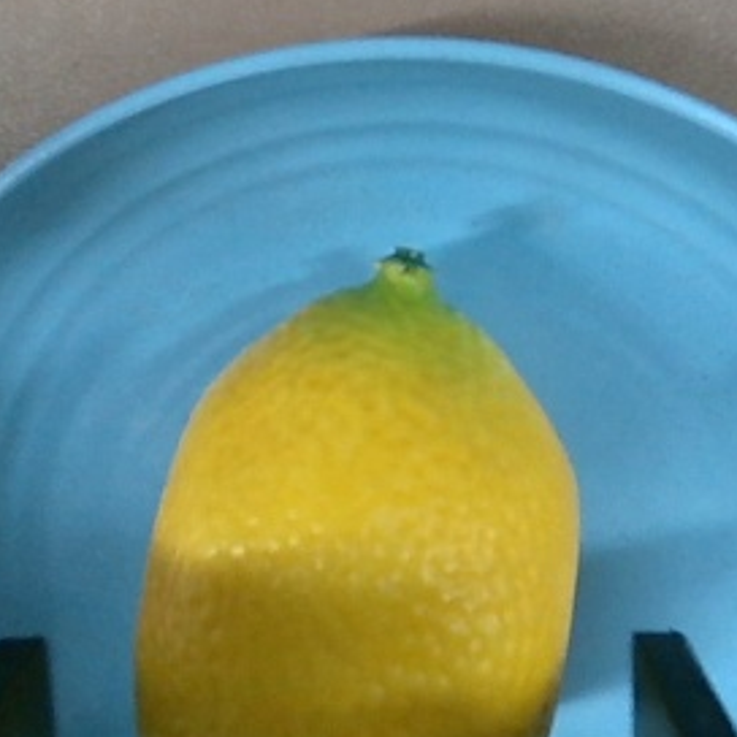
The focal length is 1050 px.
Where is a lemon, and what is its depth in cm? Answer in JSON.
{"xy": [361, 581], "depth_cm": 12.3}
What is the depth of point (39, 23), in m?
0.17
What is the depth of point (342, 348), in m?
0.14
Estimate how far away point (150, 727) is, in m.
0.13
